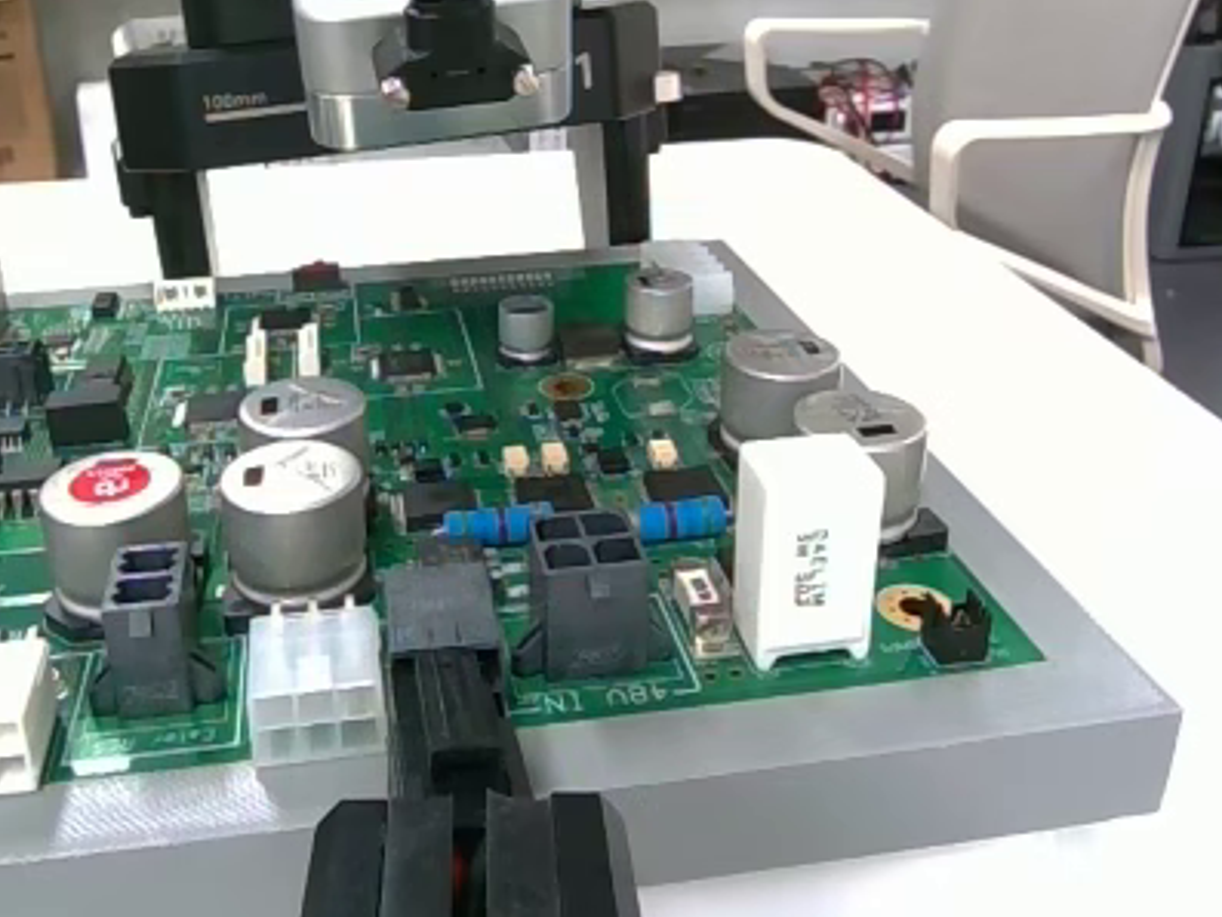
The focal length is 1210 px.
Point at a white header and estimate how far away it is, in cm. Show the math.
Position in the image: (315, 684)
Edge pixels: (310, 610), (319, 760)
Size in the image = √((319 − 310)² + (760 − 610)²) = 150 px
Actual size ≈ 1.7 cm
Depth = focal length × actual size ÷ size in the image = 1210 × 1.7 ÷ 150 = 13.7 cm
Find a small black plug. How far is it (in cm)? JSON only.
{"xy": [444, 663], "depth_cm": 13.3}
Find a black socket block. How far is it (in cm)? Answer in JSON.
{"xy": [589, 586], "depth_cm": 14.8}
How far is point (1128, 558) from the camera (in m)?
0.413
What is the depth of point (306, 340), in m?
0.237
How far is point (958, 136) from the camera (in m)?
1.102
